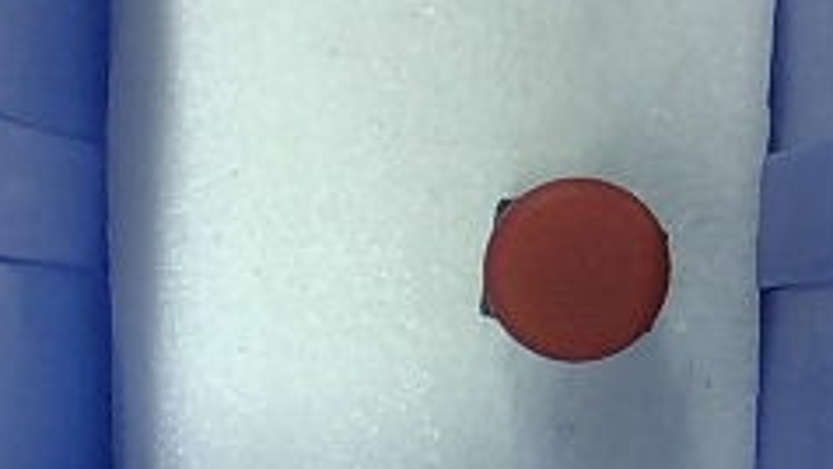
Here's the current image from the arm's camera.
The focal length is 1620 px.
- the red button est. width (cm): 4
